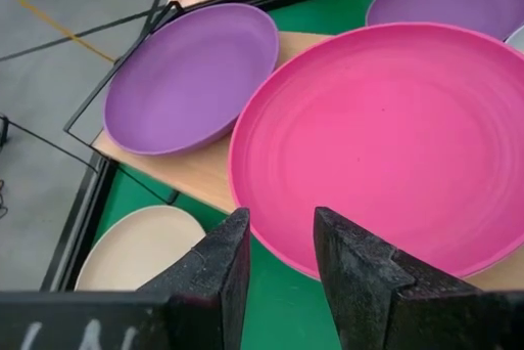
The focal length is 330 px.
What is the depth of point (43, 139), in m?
2.199
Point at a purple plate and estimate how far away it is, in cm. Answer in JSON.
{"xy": [187, 80], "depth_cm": 36.1}
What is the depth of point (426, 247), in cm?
18.7
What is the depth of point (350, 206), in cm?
22.2
